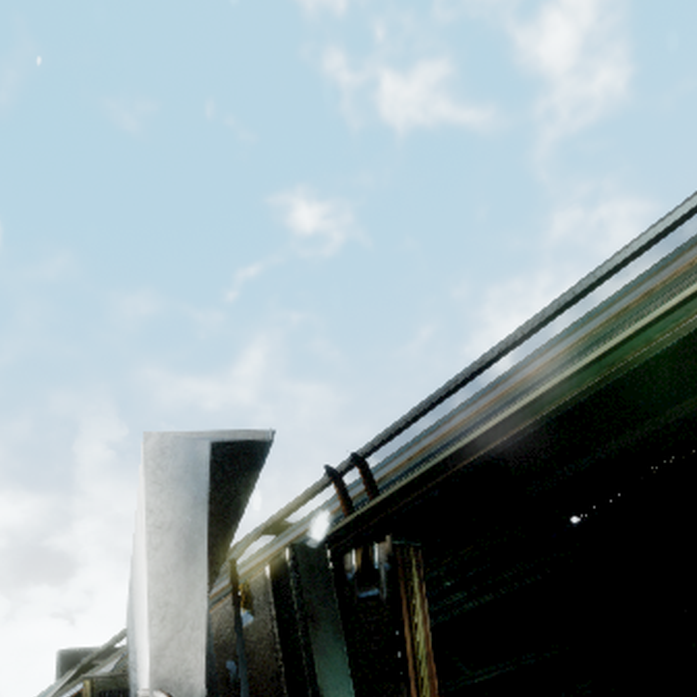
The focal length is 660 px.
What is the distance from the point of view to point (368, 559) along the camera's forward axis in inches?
87.9

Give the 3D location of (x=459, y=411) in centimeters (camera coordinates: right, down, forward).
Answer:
(43, 26, 253)

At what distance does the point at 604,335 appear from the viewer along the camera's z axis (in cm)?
190

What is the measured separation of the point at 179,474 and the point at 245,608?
114 centimetres

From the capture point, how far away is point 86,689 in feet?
10.3

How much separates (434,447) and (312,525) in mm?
845

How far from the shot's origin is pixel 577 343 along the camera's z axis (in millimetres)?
2048

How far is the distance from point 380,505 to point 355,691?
62 centimetres

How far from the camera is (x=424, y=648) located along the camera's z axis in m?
2.05

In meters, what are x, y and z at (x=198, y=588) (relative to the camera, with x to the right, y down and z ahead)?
(-0.36, 0.58, 1.52)

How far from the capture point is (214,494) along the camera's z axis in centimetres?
178

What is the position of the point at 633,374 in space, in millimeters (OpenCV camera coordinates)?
(2177, 233, 5024)

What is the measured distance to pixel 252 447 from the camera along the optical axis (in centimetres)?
161

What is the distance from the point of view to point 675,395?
5.59m

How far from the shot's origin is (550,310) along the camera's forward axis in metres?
2.93
